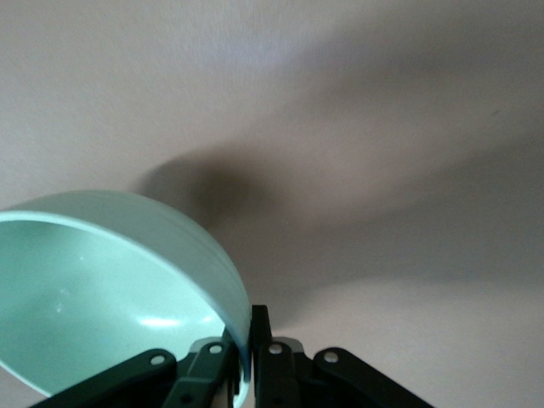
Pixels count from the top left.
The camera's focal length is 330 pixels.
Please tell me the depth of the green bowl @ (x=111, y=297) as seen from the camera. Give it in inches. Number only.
6.9

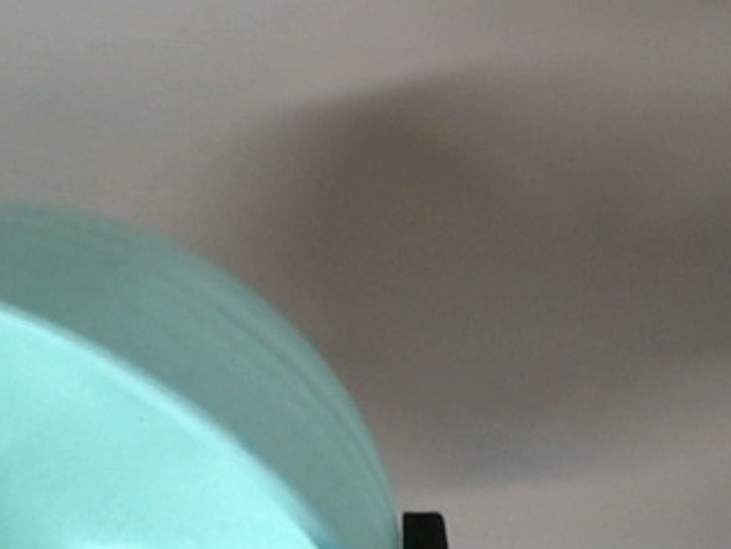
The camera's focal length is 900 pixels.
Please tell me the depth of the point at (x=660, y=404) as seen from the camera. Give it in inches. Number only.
10.2

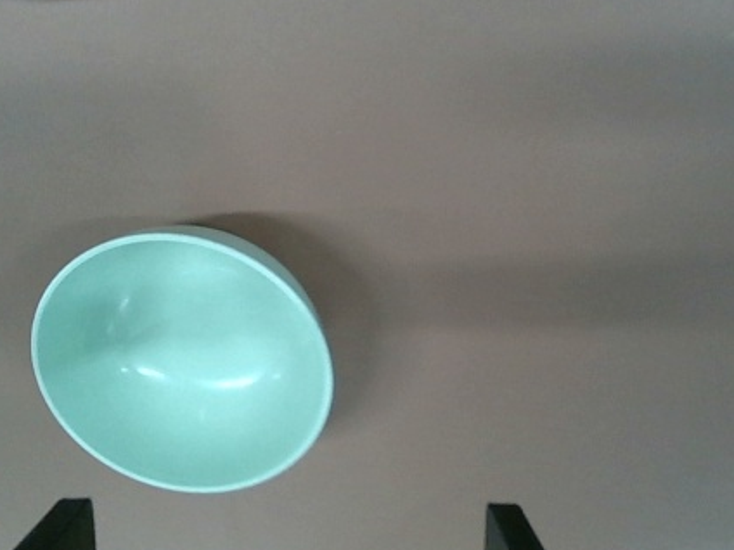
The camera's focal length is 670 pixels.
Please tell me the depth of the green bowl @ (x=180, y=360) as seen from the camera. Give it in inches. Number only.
13.6

